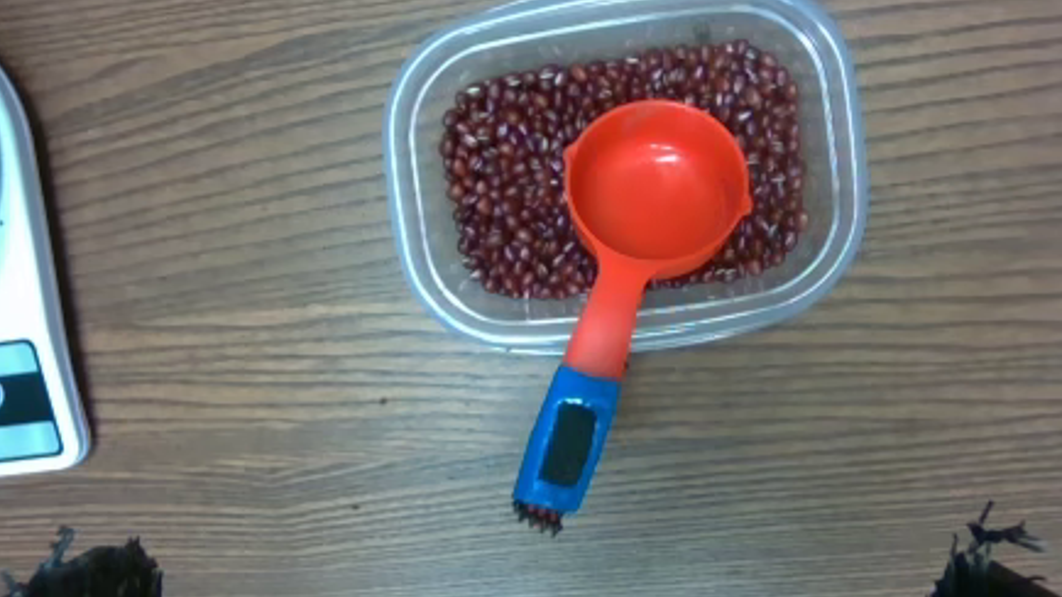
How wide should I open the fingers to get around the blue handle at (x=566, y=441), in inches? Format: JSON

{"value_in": 0.9}

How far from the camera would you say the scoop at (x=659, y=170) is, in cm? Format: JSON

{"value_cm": 28.6}

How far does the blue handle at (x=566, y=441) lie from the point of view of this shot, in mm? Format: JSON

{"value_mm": 256}

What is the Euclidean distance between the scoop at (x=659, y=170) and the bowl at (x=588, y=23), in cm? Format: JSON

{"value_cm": 5.7}

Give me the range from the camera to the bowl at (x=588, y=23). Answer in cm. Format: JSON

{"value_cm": 27.1}

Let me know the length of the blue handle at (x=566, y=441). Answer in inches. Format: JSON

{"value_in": 1.7}

